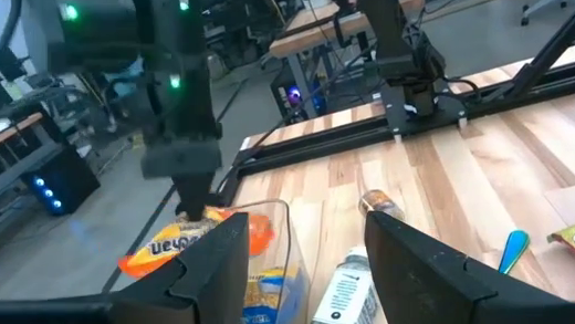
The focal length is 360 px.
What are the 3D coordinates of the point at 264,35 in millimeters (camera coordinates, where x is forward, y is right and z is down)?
(4592, -293, -1614)

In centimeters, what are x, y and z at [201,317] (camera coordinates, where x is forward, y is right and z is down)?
(6.0, -1.4, 2.6)

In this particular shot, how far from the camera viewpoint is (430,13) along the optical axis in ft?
14.43

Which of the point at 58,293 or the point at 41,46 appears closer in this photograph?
the point at 41,46

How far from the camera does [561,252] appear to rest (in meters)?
0.35

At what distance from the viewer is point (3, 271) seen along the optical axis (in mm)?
2730

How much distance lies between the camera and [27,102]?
3591 millimetres

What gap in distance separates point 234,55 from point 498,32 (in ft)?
9.73

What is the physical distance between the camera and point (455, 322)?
0.207ft

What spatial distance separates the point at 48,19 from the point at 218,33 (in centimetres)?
466.1

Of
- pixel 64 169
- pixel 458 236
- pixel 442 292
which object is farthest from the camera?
pixel 64 169

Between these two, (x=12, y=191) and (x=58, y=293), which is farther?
(x=12, y=191)

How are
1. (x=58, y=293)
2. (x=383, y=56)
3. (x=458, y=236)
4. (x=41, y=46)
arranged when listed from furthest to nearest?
(x=58, y=293) → (x=383, y=56) → (x=458, y=236) → (x=41, y=46)

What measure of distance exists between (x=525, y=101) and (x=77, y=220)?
339.5 centimetres

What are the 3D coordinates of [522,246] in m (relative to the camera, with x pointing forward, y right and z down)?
(0.373, 0.244, 0.087)

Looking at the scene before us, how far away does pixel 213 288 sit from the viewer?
0.07m

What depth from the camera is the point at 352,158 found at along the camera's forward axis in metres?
0.64

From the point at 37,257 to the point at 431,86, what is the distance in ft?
10.50

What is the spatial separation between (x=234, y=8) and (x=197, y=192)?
456.4cm

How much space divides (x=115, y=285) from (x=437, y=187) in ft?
6.90

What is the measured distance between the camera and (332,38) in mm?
1782

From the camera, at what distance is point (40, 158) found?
321.5cm

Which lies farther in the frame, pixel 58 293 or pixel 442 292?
pixel 58 293
